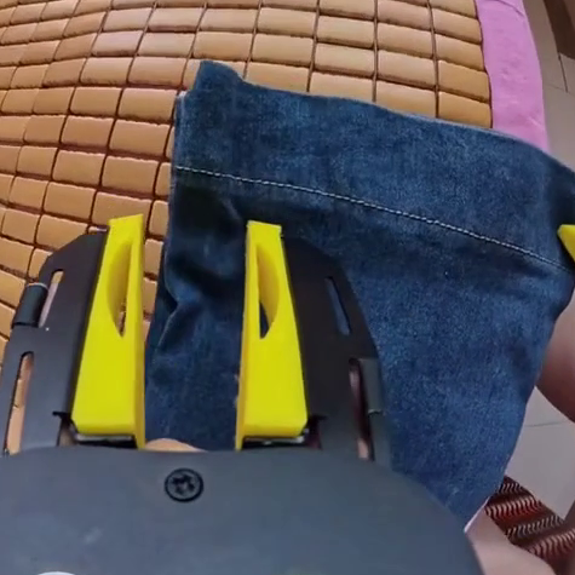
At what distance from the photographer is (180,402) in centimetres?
19.4

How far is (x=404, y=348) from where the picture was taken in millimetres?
197

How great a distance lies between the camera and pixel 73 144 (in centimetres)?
20.1

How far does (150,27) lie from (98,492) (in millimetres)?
290

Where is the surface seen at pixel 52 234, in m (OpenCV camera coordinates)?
(-0.169, -0.033, 0.205)

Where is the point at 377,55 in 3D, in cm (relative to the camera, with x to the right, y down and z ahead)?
(7.2, -15.7, 20.3)

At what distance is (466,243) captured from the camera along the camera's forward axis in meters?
0.192

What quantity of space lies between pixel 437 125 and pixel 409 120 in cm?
1.8

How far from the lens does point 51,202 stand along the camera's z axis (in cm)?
20.3

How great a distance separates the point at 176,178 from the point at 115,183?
2.35 inches

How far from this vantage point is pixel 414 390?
198 mm

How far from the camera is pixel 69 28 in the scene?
0.194m

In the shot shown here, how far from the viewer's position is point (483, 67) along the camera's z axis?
0.205 metres

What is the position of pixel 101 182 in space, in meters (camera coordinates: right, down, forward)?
(-0.130, -0.071, 0.205)

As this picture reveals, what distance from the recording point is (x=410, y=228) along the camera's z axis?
19.1cm

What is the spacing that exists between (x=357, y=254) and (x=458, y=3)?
0.230 m

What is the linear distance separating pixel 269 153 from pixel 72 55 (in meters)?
0.199

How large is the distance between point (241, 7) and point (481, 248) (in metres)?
0.238
